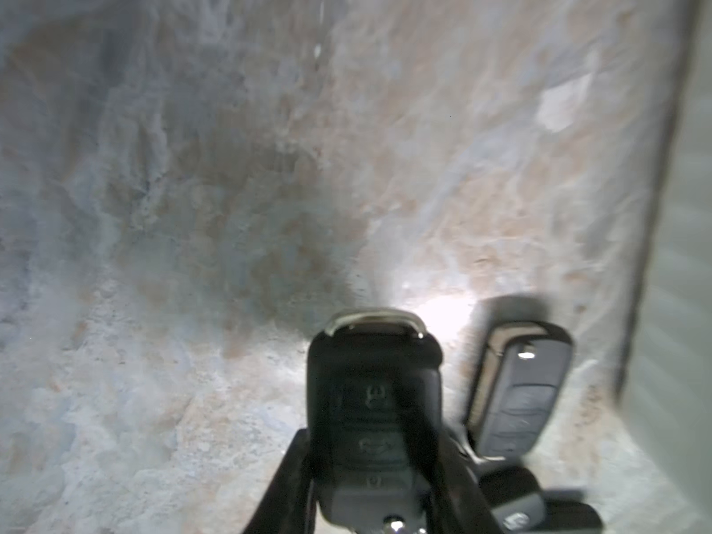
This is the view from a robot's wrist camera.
**Which one is closer up, the surface at column 191, row 350 or the surface at column 186, row 151?
[a] the surface at column 186, row 151 [b] the surface at column 191, row 350**
[a] the surface at column 186, row 151

**Let me know the depth of the surface at column 177, row 358.
[a] 39.2 cm [b] 11.0 cm [c] 74.1 cm [d] 20.7 cm**
[b] 11.0 cm

**Depth reading at the surface at column 52, row 31?
[a] 4.7 cm [b] 7.4 cm**
[b] 7.4 cm

**Could you tell me how far apart the surface at column 52, row 31 and the surface at column 191, row 350 really are?
[a] 8.8 cm [b] 13.5 cm**
[a] 8.8 cm

**What's the as-the-crow-flies distance from the surface at column 177, row 358 to the surface at column 186, row 151?
[a] 6.7 cm [b] 4.8 cm**
[a] 6.7 cm

**What depth would a depth sensor at the camera report for the surface at column 203, row 278?
[a] 9.9 cm [b] 6.1 cm [c] 2.3 cm [d] 3.7 cm**
[a] 9.9 cm

